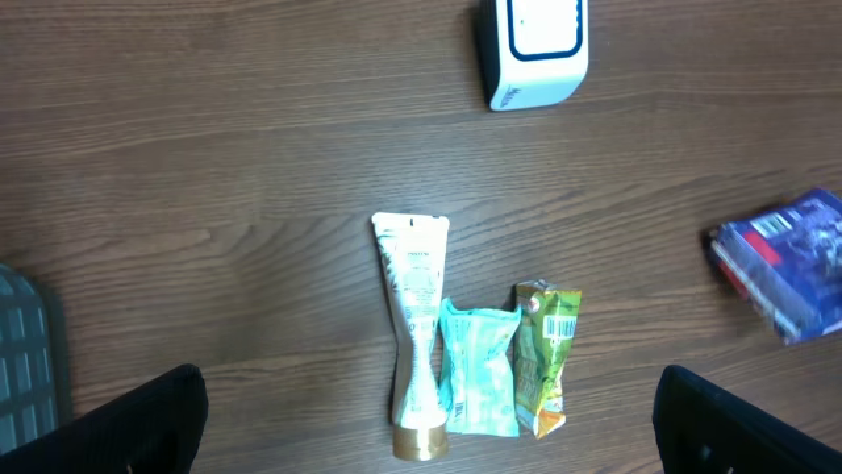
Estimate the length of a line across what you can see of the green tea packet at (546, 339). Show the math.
Real size ~ 13.1 cm
Edge pixels: (545, 435), (548, 285)
Size in pixels = sqrt((548 - 545)**2 + (435 - 285)**2) = 150 px
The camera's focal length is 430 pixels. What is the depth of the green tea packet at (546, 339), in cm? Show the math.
Depth = focal length * real size / size in pixels = 430 * 13.1 / 150 = 37.6 cm
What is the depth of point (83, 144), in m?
0.379
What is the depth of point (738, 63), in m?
0.497
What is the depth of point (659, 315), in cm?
45.2
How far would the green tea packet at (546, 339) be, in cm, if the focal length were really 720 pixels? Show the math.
Depth = focal length * real size / size in pixels = 720 * 13.1 / 150 = 62.9 cm
